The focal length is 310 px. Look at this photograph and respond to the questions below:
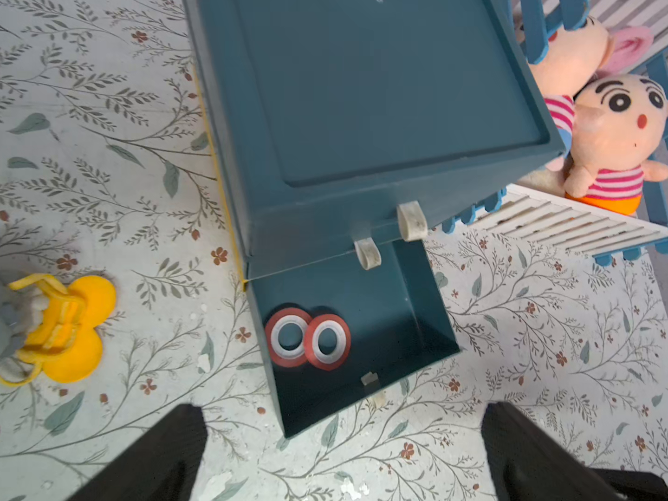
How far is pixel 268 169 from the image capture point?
4.89 inches

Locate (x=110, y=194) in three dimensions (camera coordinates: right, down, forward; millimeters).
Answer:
(-216, -52, 316)

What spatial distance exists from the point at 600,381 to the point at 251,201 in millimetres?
559

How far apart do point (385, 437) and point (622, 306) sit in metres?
0.451

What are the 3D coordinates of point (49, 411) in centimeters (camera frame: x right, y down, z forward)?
(-22.7, 12.1, 26.6)

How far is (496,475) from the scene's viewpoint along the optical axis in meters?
0.084

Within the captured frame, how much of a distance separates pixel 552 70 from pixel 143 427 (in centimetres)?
53.0

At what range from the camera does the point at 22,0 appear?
33.8 cm

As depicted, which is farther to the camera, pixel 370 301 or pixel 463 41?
pixel 370 301

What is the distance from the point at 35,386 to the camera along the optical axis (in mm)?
267

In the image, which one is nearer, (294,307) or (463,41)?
(463,41)

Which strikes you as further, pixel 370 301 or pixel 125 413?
pixel 370 301

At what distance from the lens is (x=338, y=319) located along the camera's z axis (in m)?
0.339

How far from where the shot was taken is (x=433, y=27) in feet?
0.577

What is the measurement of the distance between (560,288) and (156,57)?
1.988 ft

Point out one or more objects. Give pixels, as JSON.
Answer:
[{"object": "rings", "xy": [307, 337]}]

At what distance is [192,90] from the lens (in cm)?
36.5

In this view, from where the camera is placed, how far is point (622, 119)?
0.346 meters
